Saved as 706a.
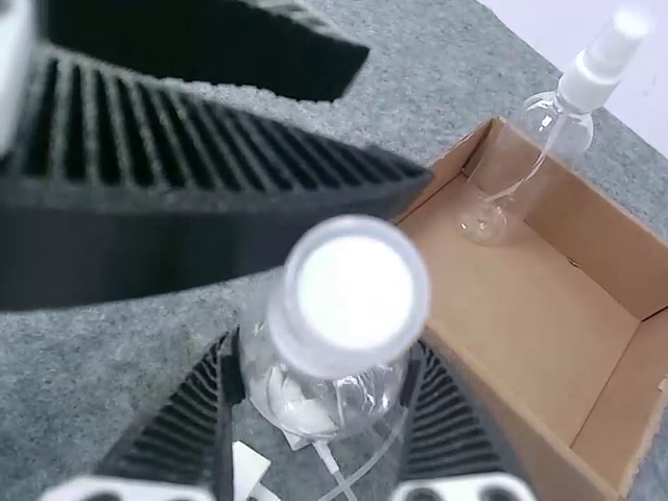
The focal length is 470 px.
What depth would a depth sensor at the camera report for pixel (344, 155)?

Somewhere near 7.3 cm.

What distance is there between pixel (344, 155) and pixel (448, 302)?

roughly 21.6 cm

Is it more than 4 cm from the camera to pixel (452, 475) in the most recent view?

Yes.

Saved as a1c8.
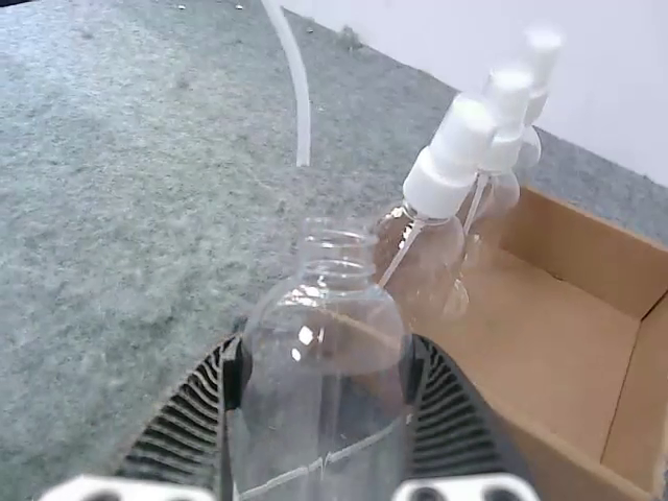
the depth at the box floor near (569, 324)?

Maybe 27.8 cm.

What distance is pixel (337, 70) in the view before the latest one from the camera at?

9.7 cm, roughly.

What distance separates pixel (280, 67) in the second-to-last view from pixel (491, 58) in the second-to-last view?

Estimated: 39.1 cm.

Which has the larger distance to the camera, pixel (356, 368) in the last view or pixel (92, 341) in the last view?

My answer is pixel (92, 341) in the last view.

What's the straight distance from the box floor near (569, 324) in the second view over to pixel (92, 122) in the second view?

35.7 cm

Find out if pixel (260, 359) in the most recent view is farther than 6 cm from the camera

Yes.

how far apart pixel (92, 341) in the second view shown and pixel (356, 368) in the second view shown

It's about 18.1 cm.

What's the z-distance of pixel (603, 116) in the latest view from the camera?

38.5 cm from the camera.

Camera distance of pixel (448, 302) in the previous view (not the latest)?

That's 27.6 cm.

